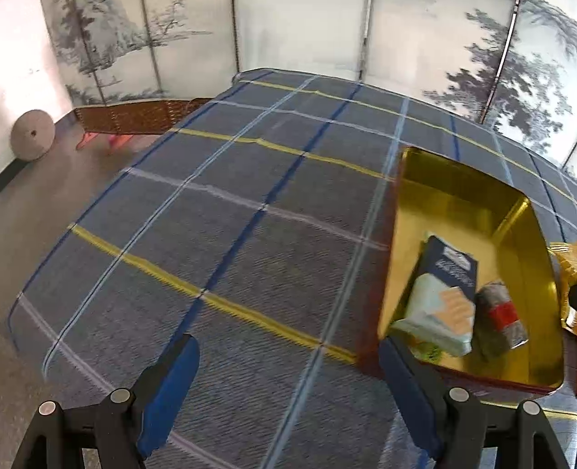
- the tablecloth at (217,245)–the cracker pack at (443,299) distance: 191 millimetres
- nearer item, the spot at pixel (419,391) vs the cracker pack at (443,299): the spot at pixel (419,391)
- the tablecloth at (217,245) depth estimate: 246 millimetres
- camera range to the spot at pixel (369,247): 247 millimetres
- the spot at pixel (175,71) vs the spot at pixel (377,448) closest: the spot at pixel (377,448)
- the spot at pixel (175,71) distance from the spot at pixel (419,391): 1443 millimetres
